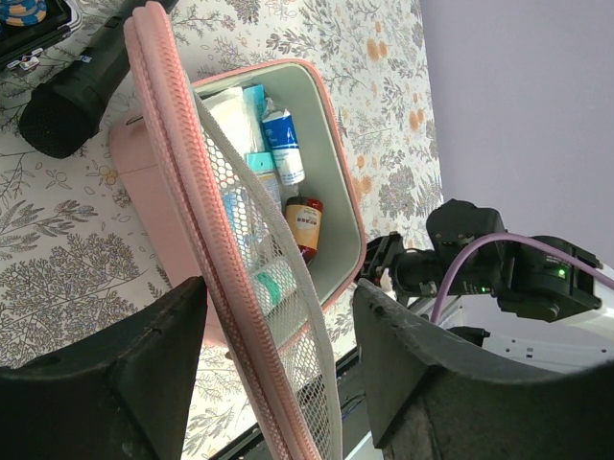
(1) Pulled directly away from the camera, would the bottle at (305, 208) lead the way ahead of the medicine kit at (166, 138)?
Solution: yes
(2) If you read the photo like a line of Hebrew text, does the medicine kit come before or after the middle?
Solution: after
(3) With the origin at the medicine kit and x increasing to the right in the image, is the bottle at (305, 208)'s x coordinate positive or negative?
Solution: positive
(4) In a depth image where larger numbers mean farther from the camera, which would have the smaller value, the bottle at (305, 208) or the medicine kit?
Solution: the medicine kit
